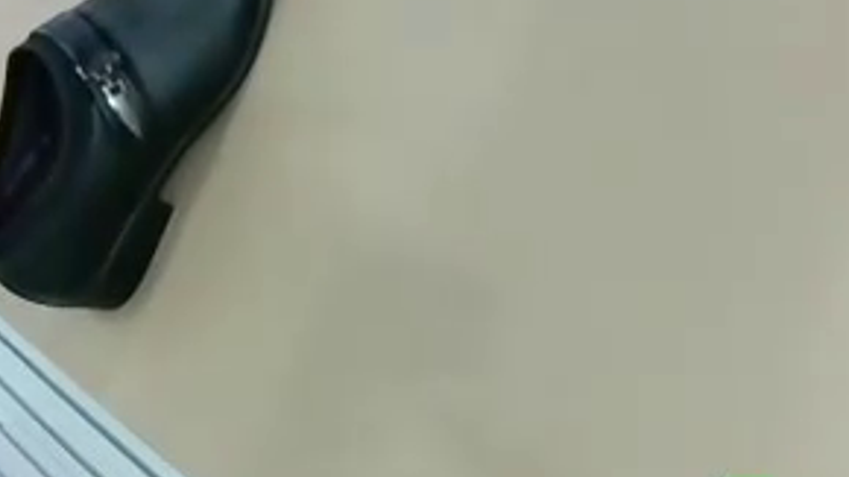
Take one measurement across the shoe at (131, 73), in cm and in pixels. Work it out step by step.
Physical size ≈ 10.5 cm
Opposite edges: (41, 27), (216, 117)
Size in pixels = √((216 - 41)² + (117 - 27)²) = 197 px
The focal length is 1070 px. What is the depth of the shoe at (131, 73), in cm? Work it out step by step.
Depth = focal length × physical size / size in pixels = 1070 × 10.5 / 197 = 57.0 cm
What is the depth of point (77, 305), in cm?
55.8
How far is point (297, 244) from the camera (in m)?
0.520
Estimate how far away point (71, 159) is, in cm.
51.9
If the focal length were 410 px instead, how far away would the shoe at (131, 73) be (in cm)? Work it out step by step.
Depth = focal length × physical size / size in pixels = 410 × 10.5 / 197 = 21.9 cm
